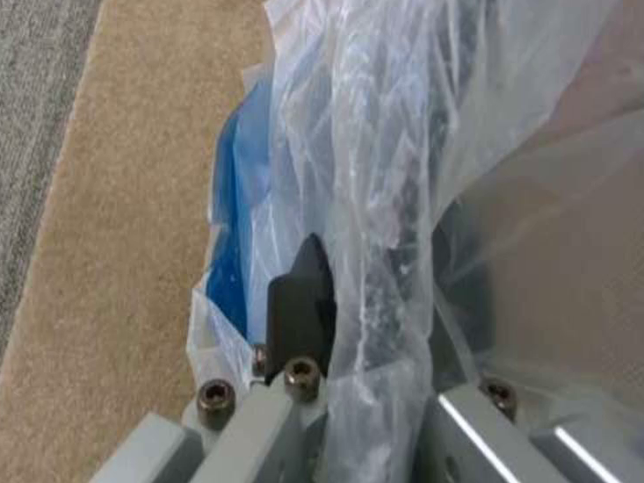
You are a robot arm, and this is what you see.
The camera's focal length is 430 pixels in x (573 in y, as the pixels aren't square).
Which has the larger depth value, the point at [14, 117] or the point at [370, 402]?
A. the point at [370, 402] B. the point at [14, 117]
B.

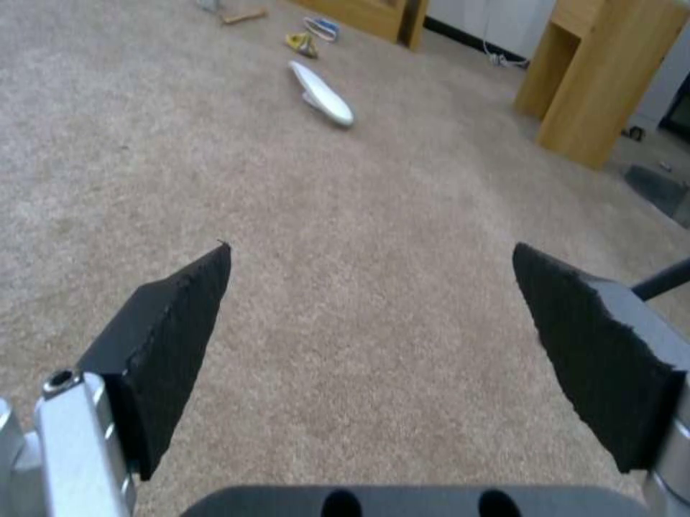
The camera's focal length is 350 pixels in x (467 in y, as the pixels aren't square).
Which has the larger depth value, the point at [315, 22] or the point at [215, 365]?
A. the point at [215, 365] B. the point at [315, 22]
B.

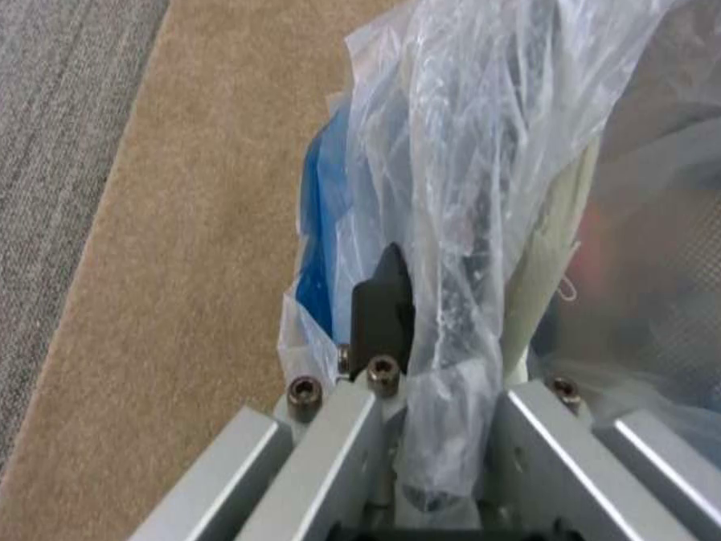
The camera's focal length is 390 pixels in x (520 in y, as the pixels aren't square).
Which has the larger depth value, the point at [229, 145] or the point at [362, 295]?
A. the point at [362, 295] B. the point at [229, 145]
B.

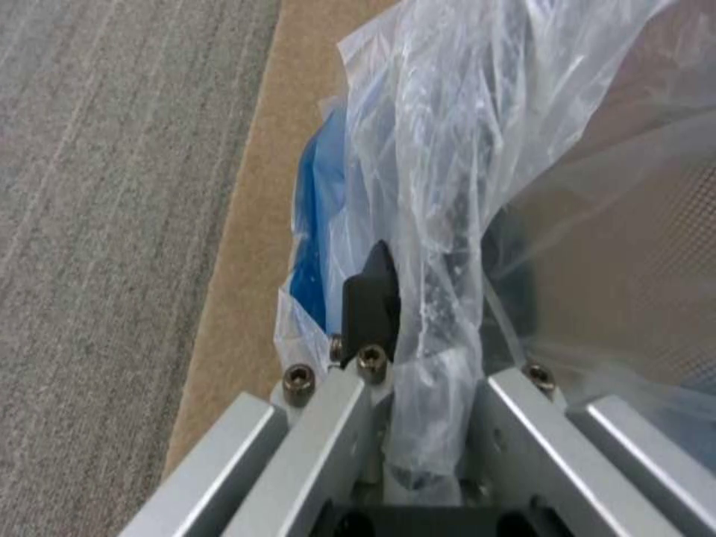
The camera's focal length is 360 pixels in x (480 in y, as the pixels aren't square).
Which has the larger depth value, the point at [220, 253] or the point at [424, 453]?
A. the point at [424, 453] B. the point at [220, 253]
B.

